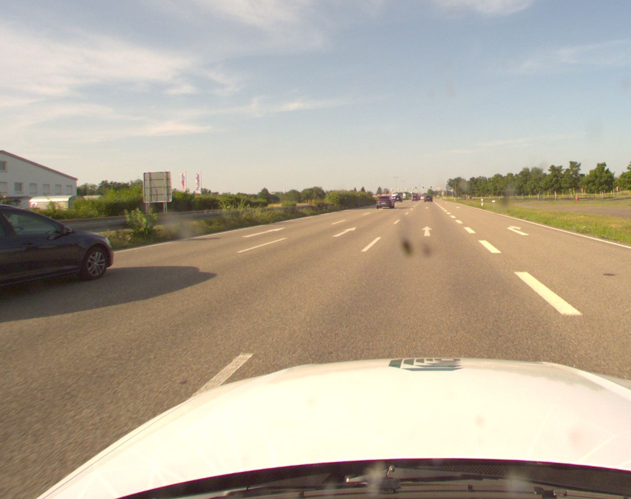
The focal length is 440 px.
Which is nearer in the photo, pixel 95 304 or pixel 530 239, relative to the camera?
pixel 95 304

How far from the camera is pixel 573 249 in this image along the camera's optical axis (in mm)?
10552

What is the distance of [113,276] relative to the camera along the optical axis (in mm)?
9956

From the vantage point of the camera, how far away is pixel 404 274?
8525 millimetres

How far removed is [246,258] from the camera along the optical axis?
460 inches

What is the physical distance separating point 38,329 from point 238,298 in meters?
2.27

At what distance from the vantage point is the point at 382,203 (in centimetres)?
4959

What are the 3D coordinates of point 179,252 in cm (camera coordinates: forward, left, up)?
(1374, 363, -1)

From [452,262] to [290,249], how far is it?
17.3 ft

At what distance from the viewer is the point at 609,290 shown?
6.08m

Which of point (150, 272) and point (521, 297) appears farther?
point (150, 272)

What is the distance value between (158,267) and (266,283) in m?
3.56

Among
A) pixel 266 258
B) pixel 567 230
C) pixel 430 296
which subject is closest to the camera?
pixel 430 296

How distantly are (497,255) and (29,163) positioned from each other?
70694 millimetres

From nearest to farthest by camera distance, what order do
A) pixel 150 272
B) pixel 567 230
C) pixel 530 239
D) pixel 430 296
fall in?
1. pixel 430 296
2. pixel 150 272
3. pixel 530 239
4. pixel 567 230

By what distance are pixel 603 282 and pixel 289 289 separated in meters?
5.34

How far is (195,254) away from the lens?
13.0 meters

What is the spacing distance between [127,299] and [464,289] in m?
5.21

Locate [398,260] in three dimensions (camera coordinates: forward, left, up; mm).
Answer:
(10309, -2015, -275)

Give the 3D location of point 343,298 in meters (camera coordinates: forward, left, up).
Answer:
(6.78, -0.48, -0.71)

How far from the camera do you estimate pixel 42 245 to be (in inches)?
332

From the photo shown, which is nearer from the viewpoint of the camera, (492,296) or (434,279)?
(492,296)

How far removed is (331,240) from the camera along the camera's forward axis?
1570 cm
